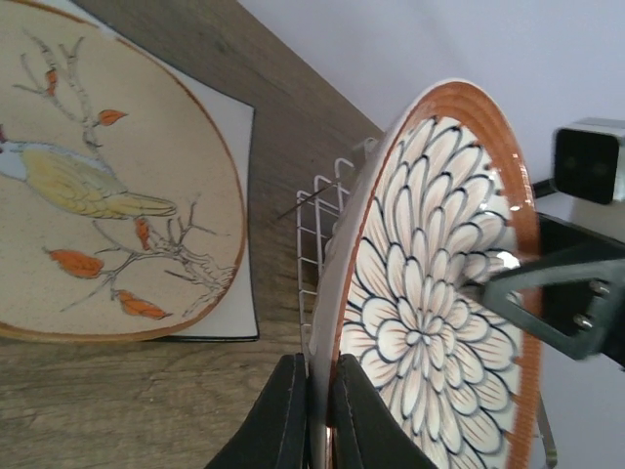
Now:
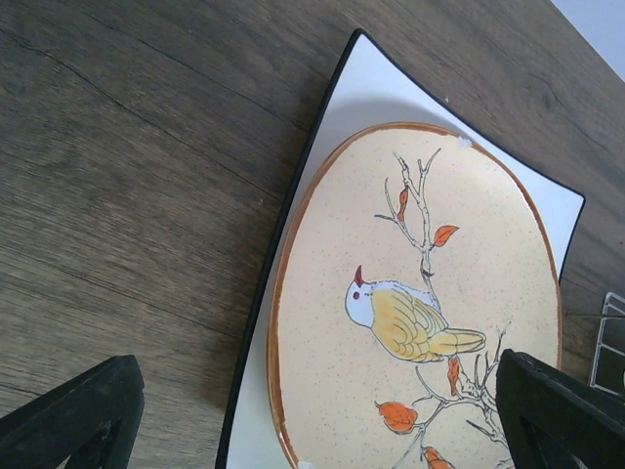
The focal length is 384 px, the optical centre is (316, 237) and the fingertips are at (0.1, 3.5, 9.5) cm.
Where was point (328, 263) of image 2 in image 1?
out of view
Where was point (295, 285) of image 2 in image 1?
out of view
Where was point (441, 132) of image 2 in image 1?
[76, 19]
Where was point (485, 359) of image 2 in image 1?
[179, 222]
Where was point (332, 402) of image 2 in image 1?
out of view
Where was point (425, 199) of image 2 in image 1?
[80, 84]
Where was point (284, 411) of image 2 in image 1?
out of view
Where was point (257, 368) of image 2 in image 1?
out of view
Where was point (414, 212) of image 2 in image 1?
[68, 92]
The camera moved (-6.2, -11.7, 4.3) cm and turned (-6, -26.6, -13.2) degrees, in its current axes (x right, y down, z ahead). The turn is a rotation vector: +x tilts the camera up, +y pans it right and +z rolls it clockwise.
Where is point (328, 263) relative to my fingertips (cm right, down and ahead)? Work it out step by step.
Same point in image 1: out of view, so can't triangulate
Depth ≈ 17.6 cm
Right of the camera = (x − centre x) × depth ÷ focal length = (328 − 316) × 17.6 ÷ 384 = 0.6 cm
Down from the camera = (y − centre y) × depth ÷ focal length = (263 − 237) × 17.6 ÷ 384 = 1.2 cm
Offset = (right, down, depth) − fingertips = (0.6, 1.2, 17.6) − (0.1, 3.5, 9.5) = (0.5, -2.3, 8.1) cm
Would the fingertips close on that exact spot? no
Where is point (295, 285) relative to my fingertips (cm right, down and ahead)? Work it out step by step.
Same point in image 1: out of view, so can't triangulate
Depth ≈ 16.1 cm
Right of the camera = (x − centre x) × depth ÷ focal length = (295 − 316) × 16.1 ÷ 384 = -0.9 cm
Down from the camera = (y − centre y) × depth ÷ focal length = (285 − 237) × 16.1 ÷ 384 = 2.0 cm
Offset = (right, down, depth) − fingertips = (-0.9, 2.0, 16.1) − (0.1, 3.5, 9.5) = (-1.0, -1.5, 6.6) cm
Would the fingertips close on that exact spot? no
